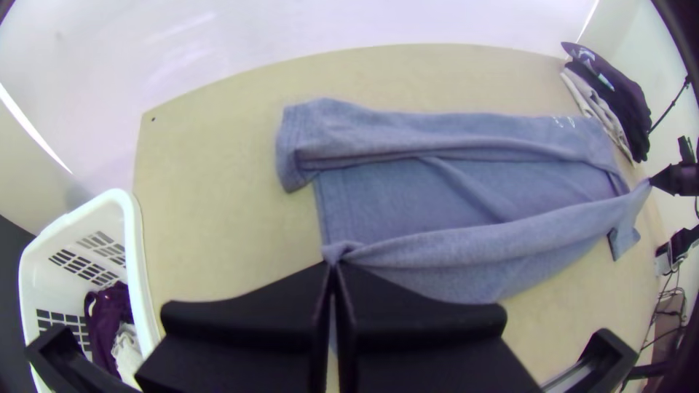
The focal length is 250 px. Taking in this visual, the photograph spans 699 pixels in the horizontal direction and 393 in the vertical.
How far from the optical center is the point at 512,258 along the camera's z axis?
16.7 cm

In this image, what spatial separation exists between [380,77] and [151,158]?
30.6 centimetres

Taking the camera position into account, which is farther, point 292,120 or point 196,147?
point 196,147

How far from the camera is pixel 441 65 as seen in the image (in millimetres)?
321

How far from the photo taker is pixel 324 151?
21.1cm

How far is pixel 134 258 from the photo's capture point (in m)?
0.180

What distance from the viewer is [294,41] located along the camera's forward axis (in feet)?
1.303

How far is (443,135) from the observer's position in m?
0.239

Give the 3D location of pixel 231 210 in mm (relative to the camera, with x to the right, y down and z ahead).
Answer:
(-92, 9, 216)

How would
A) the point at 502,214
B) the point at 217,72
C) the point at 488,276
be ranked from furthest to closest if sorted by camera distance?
the point at 217,72 → the point at 502,214 → the point at 488,276

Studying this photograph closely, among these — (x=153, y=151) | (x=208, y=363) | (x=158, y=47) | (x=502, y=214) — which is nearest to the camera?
(x=208, y=363)

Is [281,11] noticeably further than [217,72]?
No

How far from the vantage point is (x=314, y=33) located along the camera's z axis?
395mm

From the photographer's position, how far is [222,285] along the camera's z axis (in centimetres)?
18.8

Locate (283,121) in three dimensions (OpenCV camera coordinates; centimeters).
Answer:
(-4.4, -7.2, 21.6)

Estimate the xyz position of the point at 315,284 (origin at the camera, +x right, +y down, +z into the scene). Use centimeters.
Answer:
(-0.5, 2.5, 7.1)

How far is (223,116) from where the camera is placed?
0.870 ft

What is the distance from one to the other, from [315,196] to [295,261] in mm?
60

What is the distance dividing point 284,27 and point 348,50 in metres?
0.146

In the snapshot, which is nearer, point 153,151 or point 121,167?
point 153,151

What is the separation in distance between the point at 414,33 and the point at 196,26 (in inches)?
17.42

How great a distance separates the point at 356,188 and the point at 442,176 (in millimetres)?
89

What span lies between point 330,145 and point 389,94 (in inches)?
5.22
